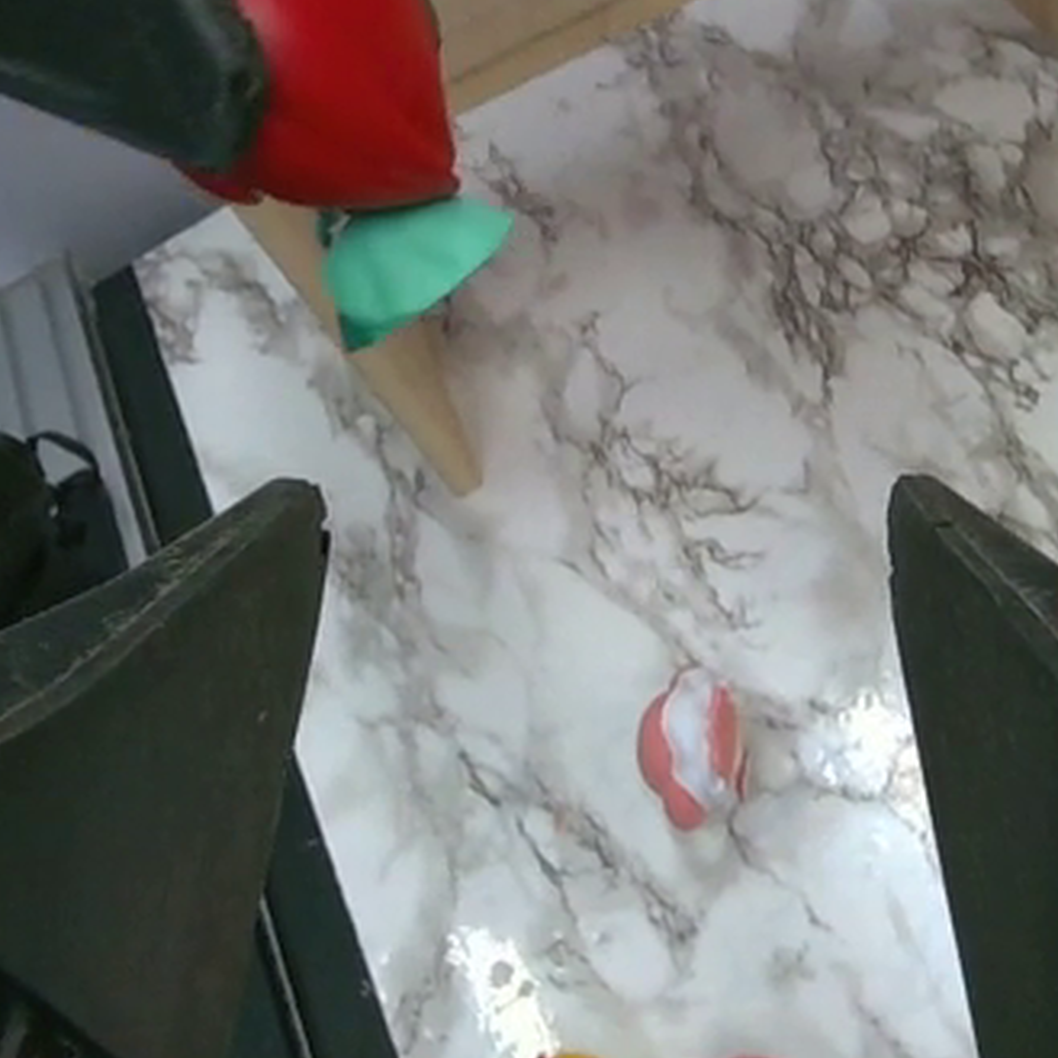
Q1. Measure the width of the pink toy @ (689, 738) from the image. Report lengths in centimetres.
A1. 3.6 centimetres

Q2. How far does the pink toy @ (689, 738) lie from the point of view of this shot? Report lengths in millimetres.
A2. 444 millimetres

